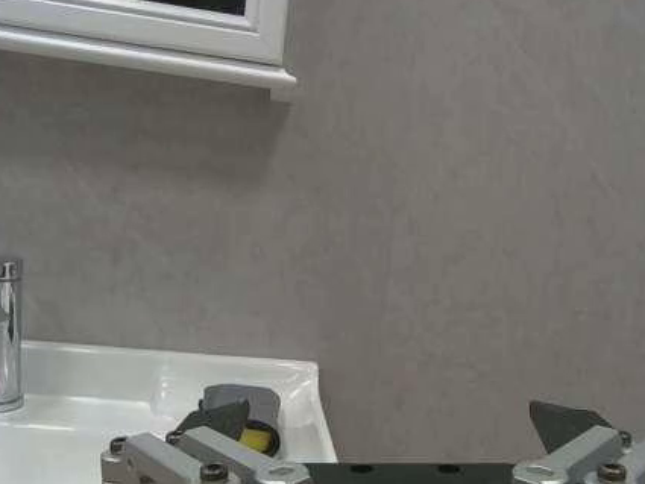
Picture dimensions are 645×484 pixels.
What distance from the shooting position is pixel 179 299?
0.854m

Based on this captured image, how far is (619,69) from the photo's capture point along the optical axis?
34.85 inches

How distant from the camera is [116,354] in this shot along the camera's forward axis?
83.2 cm

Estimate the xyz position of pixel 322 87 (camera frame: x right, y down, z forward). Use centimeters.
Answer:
(0.1, -21.7, 85.0)

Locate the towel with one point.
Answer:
[235, 419]

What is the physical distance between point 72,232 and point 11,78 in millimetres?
214

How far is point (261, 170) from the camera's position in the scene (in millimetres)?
851

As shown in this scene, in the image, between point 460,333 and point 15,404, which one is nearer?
point 15,404

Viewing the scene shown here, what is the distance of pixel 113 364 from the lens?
82.8cm

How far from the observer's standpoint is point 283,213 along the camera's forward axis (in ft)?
2.815

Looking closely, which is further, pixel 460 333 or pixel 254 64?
pixel 460 333

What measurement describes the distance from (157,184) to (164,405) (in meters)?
0.304

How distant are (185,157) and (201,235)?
111 mm

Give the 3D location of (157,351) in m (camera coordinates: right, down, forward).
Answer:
(-0.236, 0.157, 0.855)

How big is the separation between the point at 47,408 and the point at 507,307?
2.184 feet

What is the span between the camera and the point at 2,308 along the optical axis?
2.432ft

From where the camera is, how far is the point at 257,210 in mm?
854
